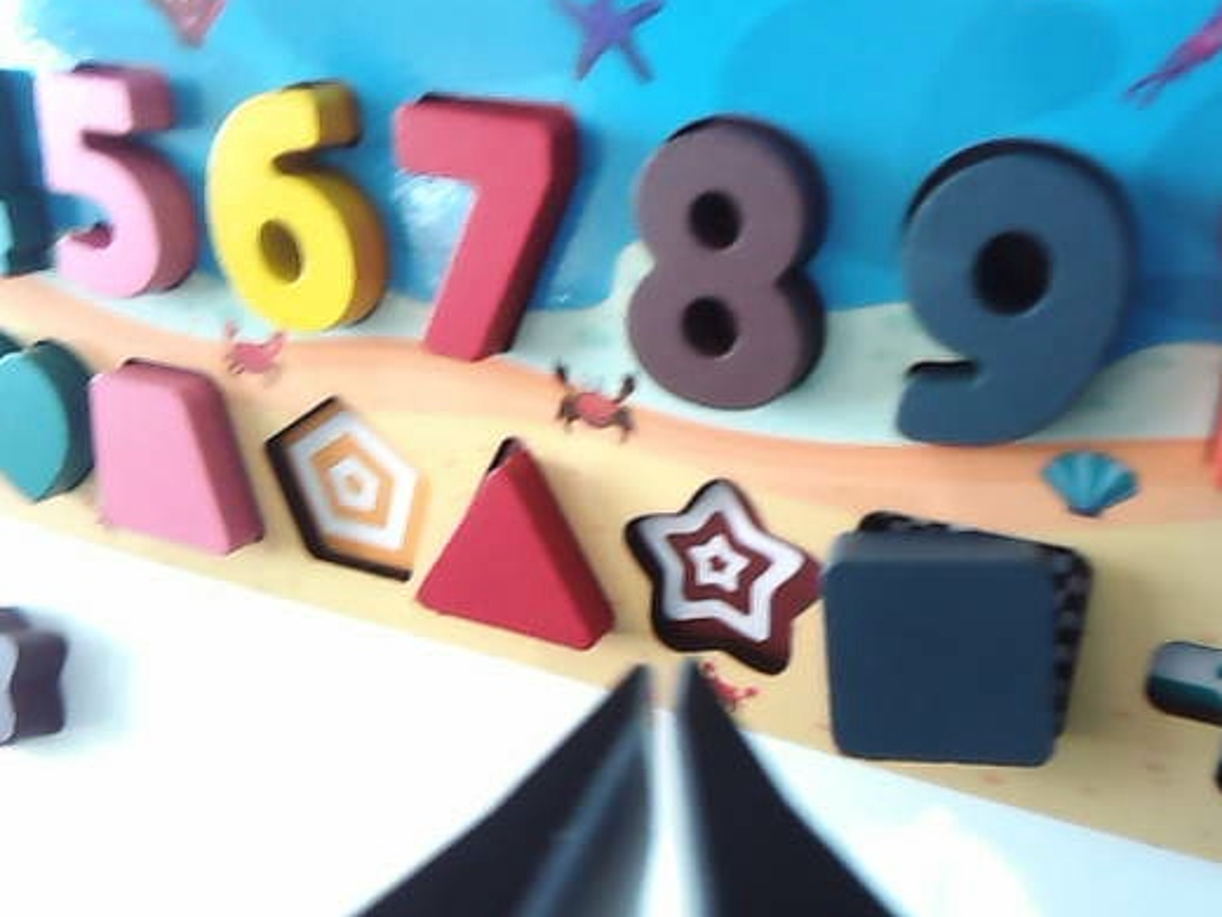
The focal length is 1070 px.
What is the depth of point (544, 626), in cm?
18.0
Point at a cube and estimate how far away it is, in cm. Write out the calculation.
Position in the image: (948, 643)
Edge pixels: (825, 628), (1074, 664)
Size in pixels = sqrt((1074 - 825)**2 + (664 - 628)**2) = 252 px
Real size ~ 3.7 cm
Distance = focal length * real size / size in pixels = 1070 * 3.7 / 252 = 15.7 cm
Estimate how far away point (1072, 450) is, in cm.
14.3
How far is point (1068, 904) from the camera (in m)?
0.172
